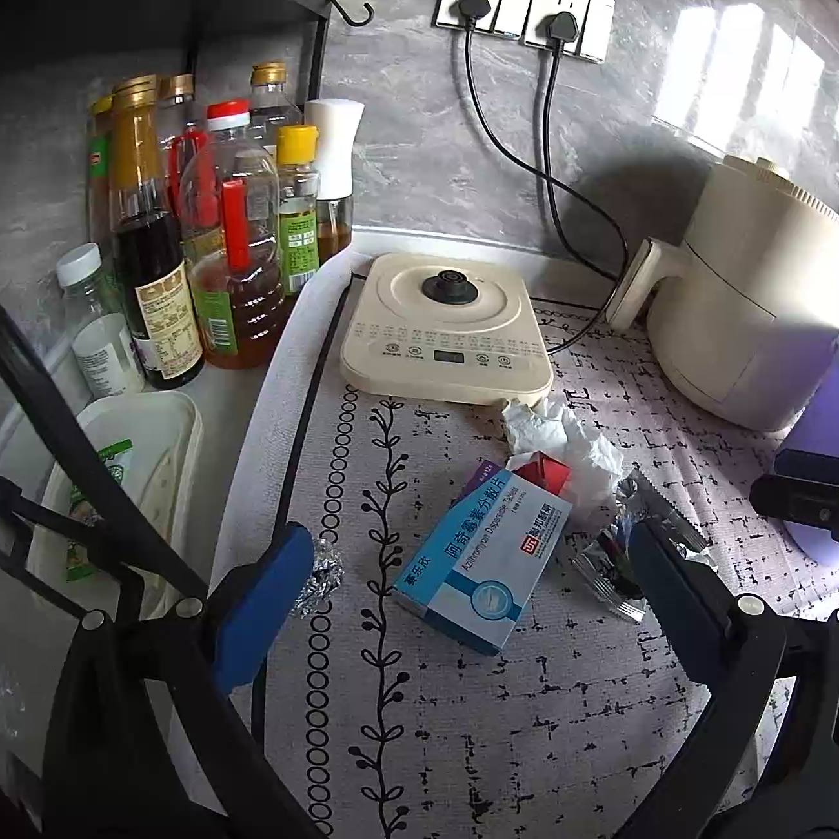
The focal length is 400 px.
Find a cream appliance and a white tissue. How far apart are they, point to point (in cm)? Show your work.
Cream appliance: at (449, 330), depth ≈ 33.5 cm
White tissue: at (550, 426), depth ≈ 28.0 cm
Gap across the image ≈ 11.0 cm
Depth gap = 33.5 - 28.0 = 5.5 cm
Total distance = √(gap across the image² + depth gap²) = √(11.0² + 5.5²) = 12.3 cm
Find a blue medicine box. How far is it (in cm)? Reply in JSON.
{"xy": [470, 581], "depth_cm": 19.1}
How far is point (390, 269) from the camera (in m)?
0.397
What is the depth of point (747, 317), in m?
0.287
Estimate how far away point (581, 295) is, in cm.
47.6
